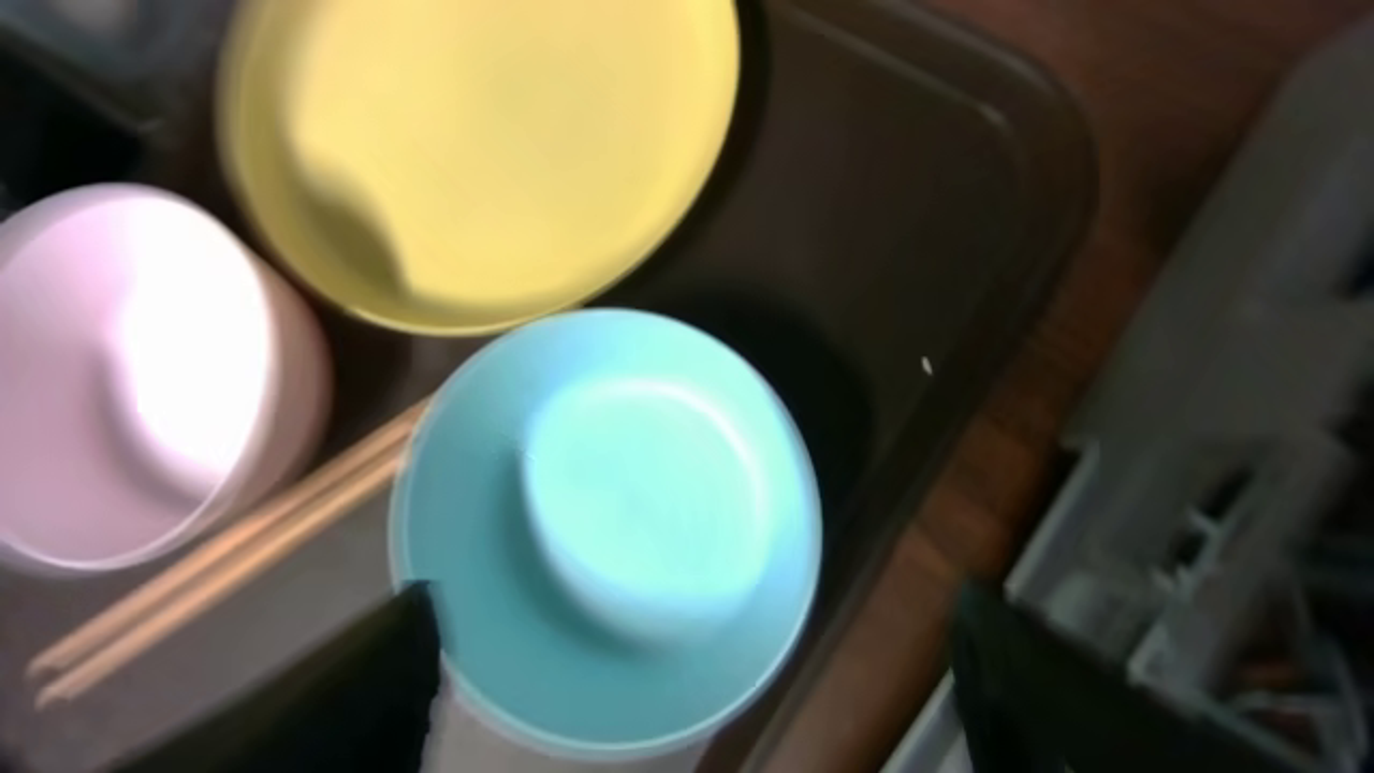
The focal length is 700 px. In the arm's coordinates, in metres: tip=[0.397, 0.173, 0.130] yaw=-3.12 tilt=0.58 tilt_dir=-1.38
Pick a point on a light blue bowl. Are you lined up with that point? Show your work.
Light blue bowl: at (612, 516)
Where the gripper would land: (725, 553)
Offset right in the image ≈ -0.037 m
Offset up in the image ≈ 0.011 m
Image right, in the arm's axes = (cos(yaw), sin(yaw)) = (cos(-3.12), sin(-3.12)) = (-1.000, -0.022)
Image up, in the arm's axes = (-sin(yaw), cos(yaw)) = (0.022, -1.000)
Move = offset right × image right + offset up × image up = -0.037 × (-1.000, -0.022) + 0.011 × (0.022, -1.000) = (0.037, -0.010) m
Target = tip + move = (0.397, 0.173) + (0.037, -0.010) = (0.434, 0.163) m
Distance to move = √(0.037² + (-0.010)²) = 0.038 m
Lined up (within 0.02 m)? 0.038 ≥ 0.02, so no
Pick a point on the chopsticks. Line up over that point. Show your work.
Chopsticks: at (217, 567)
Where the gripper would land: (725, 553)
Offset right in the image ≈ -0.181 m
Offset up in the image ≈ -0.009 m
Image right, in the arm's axes = (cos(yaw), sin(yaw)) = (cos(-3.12), sin(-3.12)) = (-1.000, -0.022)
Image up, in the arm's axes = (-sin(yaw), cos(yaw)) = (0.022, -1.000)
Move = offset right × image right + offset up × image up = -0.181 × (-1.000, -0.022) + (-0.009) × (0.022, -1.000) = (0.181, 0.013) m
Target = tip + move = (0.397, 0.173) + (0.181, 0.013) = (0.578, 0.186) m
Distance to move = √(0.181² + 0.013²) = 0.181 m
Lined up before moving (within 0.02 m)? 0.181 ≥ 0.02, so no
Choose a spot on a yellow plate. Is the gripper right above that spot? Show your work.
Yellow plate: at (484, 151)
Where the gripper would land: (725, 553)
Offset right in the image ≈ -0.086 m
Offset up in the image ≈ 0.139 m
Image right, in the arm's axes = (cos(yaw), sin(yaw)) = (cos(-3.12), sin(-3.12)) = (-1.000, -0.022)
Image up, in the arm's axes = (-sin(yaw), cos(yaw)) = (0.022, -1.000)
Move = offset right × image right + offset up × image up = -0.086 × (-1.000, -0.022) + 0.139 × (0.022, -1.000) = (0.089, -0.137) m
Target = tip + move = (0.397, 0.173) + (0.089, -0.137) = (0.486, 0.036) m
Distance to move = √(0.089² + (-0.137)²) = 0.163 m
Lined up (within 0.02 m)? 0.163 ≥ 0.02, so no
